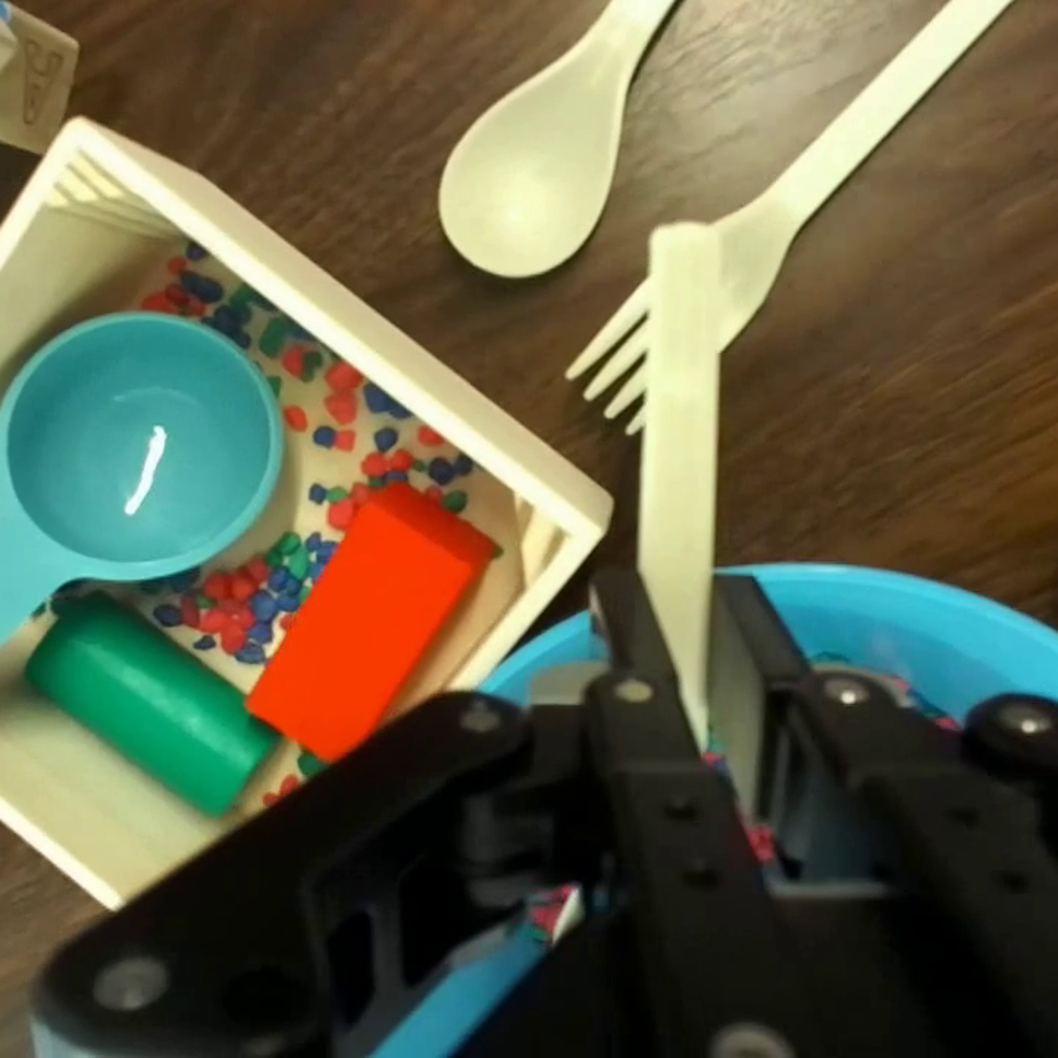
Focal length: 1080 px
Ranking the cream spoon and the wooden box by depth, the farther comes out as the wooden box.
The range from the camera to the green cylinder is 25.9 centimetres.
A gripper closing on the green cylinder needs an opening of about 2.8 centimetres.
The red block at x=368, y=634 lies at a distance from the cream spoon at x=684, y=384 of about 10.5 centimetres.
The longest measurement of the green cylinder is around 6.0 centimetres.
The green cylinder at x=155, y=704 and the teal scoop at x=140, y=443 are 6.3 centimetres apart.
